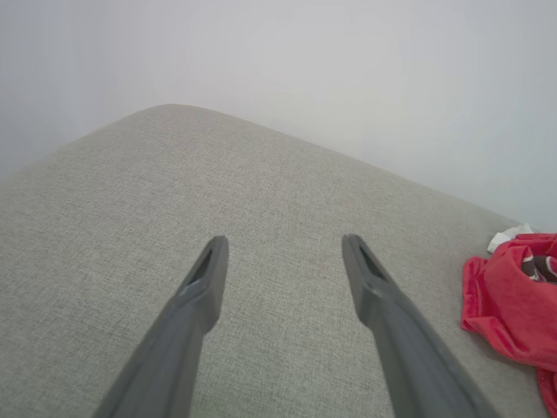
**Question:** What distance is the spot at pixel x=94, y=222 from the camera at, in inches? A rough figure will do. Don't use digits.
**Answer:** ten inches

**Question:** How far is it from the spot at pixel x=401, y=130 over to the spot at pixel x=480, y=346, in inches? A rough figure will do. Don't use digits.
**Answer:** eighteen inches

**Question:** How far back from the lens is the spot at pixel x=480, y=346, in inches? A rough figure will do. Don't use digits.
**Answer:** nine inches

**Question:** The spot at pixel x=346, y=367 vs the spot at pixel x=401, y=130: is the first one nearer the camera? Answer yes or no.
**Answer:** yes

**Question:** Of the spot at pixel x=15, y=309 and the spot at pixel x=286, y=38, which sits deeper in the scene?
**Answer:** the spot at pixel x=286, y=38

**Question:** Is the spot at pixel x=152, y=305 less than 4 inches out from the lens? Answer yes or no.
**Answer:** no

